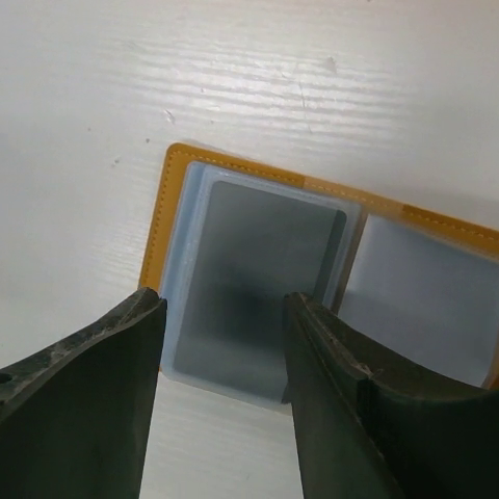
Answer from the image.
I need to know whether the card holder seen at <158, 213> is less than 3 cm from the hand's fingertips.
no

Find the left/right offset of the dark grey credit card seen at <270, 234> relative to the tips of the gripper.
1.9 cm right

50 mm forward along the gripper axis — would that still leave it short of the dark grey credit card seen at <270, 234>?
no

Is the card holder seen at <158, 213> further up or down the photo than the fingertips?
up

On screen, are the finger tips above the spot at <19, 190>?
no

